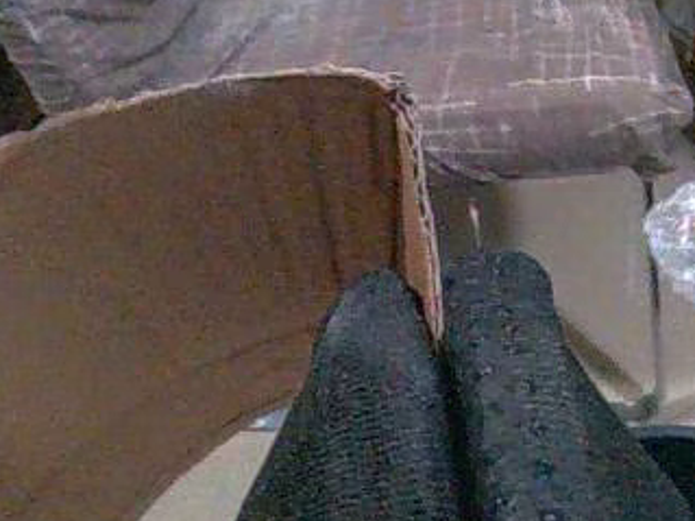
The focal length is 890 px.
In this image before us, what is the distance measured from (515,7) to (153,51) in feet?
0.970

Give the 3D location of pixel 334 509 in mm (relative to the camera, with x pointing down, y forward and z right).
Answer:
(17, 61, -1)

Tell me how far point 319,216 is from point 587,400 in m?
0.085

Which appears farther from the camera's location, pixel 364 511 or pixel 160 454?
pixel 160 454

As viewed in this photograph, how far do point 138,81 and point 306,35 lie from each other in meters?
0.147

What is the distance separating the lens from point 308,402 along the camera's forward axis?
73 mm

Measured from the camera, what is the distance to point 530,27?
0.679m

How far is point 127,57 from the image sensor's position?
27.67 inches

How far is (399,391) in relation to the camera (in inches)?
2.71

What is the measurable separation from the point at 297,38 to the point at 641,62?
11.22 inches

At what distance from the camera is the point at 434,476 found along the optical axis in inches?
2.43

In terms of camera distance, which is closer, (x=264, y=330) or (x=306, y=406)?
(x=306, y=406)

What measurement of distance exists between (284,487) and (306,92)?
73 millimetres

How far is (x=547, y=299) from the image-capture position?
0.082 m

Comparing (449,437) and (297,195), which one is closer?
(449,437)

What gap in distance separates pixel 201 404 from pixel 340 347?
0.115 meters

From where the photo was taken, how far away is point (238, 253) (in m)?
0.156

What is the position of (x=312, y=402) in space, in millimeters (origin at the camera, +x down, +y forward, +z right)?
(11, 72, -3)

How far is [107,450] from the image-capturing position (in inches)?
7.03

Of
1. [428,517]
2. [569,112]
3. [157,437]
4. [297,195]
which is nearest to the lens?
[428,517]

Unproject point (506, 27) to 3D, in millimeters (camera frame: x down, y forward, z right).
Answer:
(-181, 688, 123)

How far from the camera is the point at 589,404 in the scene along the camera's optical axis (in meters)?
0.069

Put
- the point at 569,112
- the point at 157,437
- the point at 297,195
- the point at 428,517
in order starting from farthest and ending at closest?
the point at 569,112 → the point at 157,437 → the point at 297,195 → the point at 428,517
